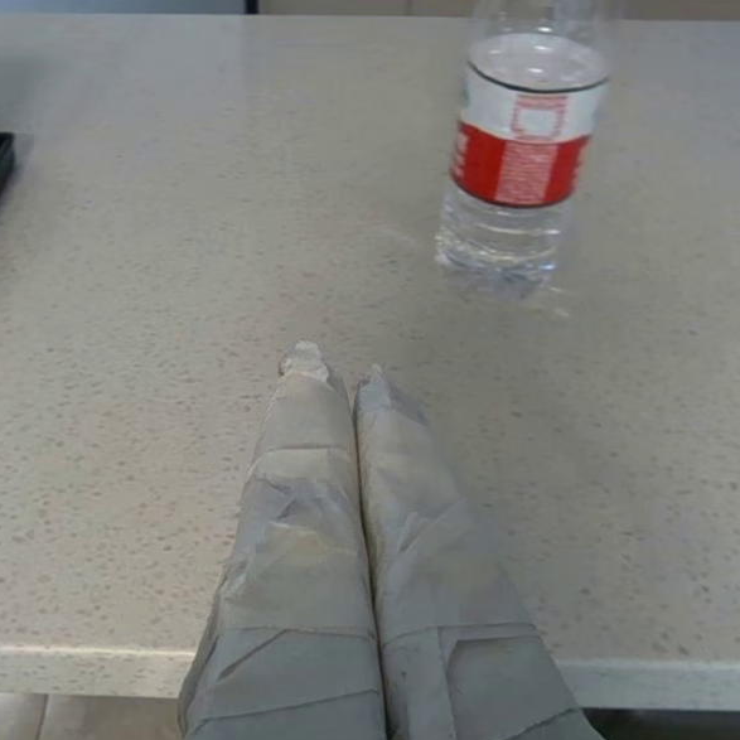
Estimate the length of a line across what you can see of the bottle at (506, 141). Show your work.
Physical span: about 6.2 cm
Endpoints: (457, 134), (582, 154)
Span in pixels = sqrt((582 - 457)^2 + (154 - 134)^2) = 127 px
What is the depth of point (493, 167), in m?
0.399
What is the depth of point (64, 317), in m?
0.435
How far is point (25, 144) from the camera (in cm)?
54.5
